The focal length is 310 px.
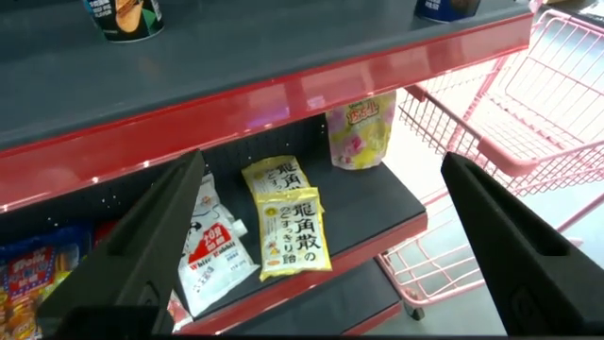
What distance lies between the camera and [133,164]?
249mm

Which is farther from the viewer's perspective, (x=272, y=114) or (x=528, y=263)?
(x=272, y=114)

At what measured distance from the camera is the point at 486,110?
2.597ft

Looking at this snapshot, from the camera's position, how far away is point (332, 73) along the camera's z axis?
0.929 feet

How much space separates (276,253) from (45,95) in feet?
1.369

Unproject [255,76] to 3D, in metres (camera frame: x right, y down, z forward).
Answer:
(-0.039, -0.085, 0.263)

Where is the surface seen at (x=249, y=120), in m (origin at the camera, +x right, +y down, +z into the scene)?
(-0.045, -0.049, 0.272)

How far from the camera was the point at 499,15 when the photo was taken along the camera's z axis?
0.333 metres

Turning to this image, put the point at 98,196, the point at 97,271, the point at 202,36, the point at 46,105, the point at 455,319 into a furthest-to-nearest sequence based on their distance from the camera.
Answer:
1. the point at 455,319
2. the point at 98,196
3. the point at 202,36
4. the point at 46,105
5. the point at 97,271

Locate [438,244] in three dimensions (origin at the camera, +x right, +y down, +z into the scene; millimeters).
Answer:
(541, 267, 1218)

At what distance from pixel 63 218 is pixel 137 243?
672mm

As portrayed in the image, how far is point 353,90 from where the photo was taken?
11.88 inches

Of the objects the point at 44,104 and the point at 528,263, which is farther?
the point at 44,104

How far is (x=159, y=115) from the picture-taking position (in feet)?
0.792

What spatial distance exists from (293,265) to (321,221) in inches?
4.30

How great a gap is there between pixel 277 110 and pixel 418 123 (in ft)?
1.527

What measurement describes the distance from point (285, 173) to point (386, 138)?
9.87 inches

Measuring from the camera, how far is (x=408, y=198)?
688mm

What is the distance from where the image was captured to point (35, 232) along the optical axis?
1.939ft

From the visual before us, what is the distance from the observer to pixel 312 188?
67.7 centimetres

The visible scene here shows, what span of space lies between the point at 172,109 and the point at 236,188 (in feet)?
1.541

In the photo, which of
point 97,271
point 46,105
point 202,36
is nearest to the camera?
point 97,271
